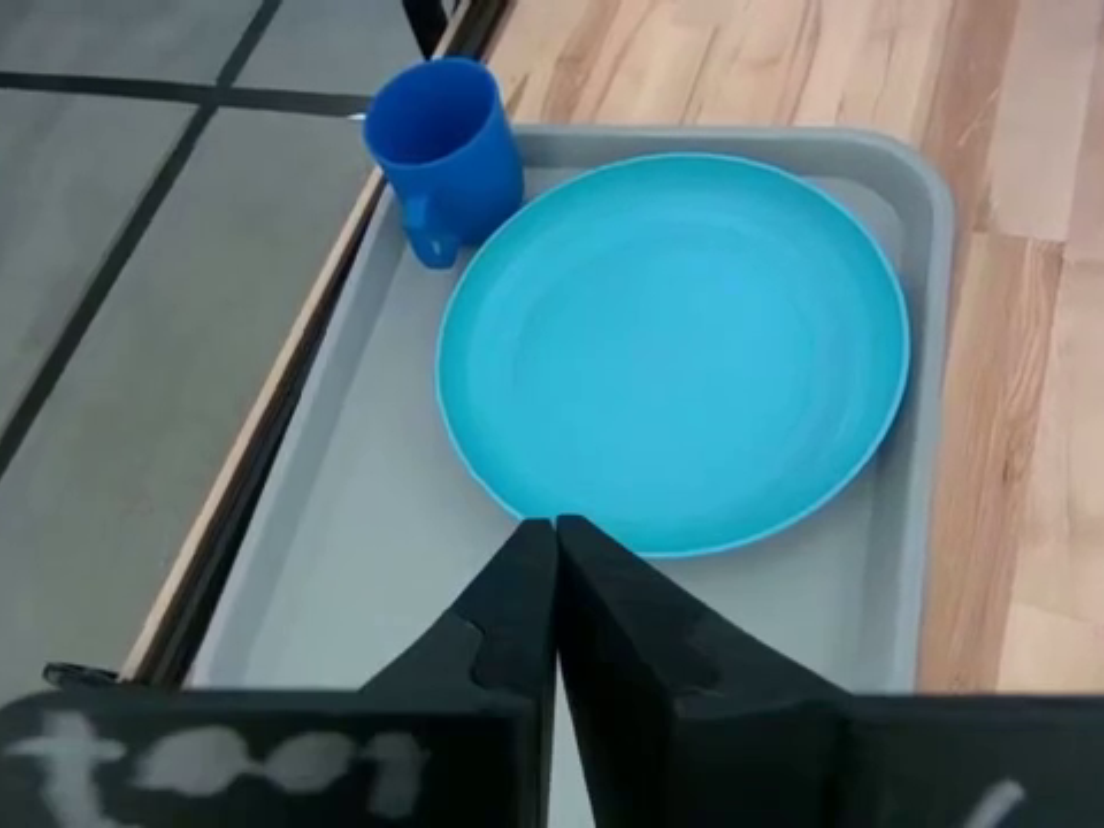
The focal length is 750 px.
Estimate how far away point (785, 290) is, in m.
0.435
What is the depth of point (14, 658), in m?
1.572
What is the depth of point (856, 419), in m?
0.378
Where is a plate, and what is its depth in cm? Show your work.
Position in the image: (672, 371)
Endpoints: (459, 284), (894, 418)
Span in pixels = √((894 − 459)² + (418 − 284)²) = 455 px
True span ≈ 25.8 cm
Distance = focal length × true span / span in pixels = 750 × 25.8 / 455 = 42.5 cm
